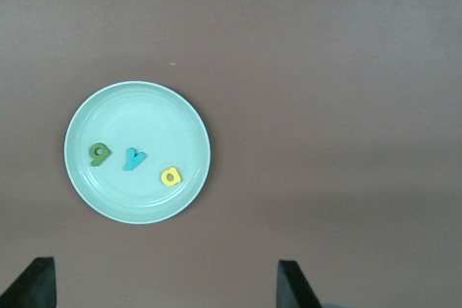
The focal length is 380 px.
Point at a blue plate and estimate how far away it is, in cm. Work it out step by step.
Position in the image: (151, 132)
Opposite edges: (64, 152), (210, 152)
Size in pixels = 210 - 64 = 146 px
True size ≈ 19.8 cm
Depth = focal length * true size / size in pixels = 380 * 19.8 / 146 = 51.5 cm
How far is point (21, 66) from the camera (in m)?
0.521
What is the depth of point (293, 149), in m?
0.530
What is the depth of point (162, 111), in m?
0.518
